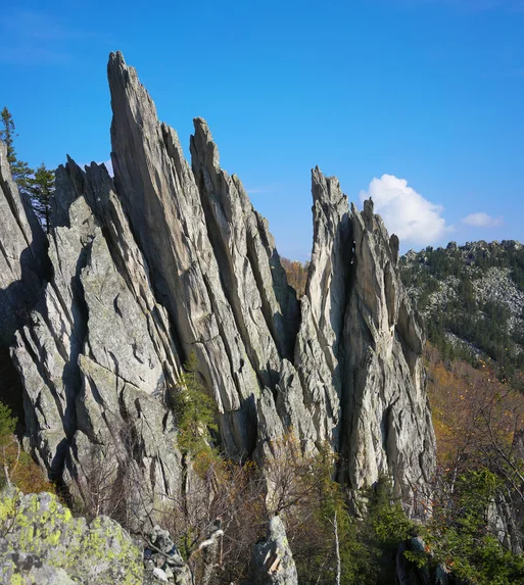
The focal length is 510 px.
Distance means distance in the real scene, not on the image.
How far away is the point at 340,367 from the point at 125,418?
48.7ft

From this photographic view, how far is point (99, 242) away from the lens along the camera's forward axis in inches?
1221

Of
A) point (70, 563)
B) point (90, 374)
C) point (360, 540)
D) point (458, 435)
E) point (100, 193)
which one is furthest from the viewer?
point (458, 435)

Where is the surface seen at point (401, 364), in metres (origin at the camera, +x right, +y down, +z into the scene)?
(9.81, 5.08, 35.96)

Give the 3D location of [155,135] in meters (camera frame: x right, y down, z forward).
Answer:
(-6.56, -9.71, 31.66)

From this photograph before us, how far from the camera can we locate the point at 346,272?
37171mm

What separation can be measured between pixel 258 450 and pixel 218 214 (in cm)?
1487

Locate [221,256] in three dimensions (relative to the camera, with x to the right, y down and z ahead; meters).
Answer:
(-2.70, -2.37, 33.97)

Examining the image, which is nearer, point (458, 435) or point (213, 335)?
point (213, 335)

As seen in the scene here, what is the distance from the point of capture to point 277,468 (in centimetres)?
2912

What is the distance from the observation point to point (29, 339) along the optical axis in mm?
28581

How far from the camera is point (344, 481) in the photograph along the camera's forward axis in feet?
109

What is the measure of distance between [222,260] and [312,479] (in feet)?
48.0

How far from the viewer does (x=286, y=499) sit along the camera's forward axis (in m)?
27.4

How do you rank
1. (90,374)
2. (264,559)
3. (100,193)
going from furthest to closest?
(100,193) > (90,374) > (264,559)

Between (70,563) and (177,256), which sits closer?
(70,563)

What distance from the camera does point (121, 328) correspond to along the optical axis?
3019 cm

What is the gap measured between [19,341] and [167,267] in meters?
9.45

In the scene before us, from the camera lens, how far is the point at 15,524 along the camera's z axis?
5.95 meters

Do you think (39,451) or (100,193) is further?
(100,193)

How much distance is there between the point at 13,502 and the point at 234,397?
2587 centimetres

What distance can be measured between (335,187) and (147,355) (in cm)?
1806

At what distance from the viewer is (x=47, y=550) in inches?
237
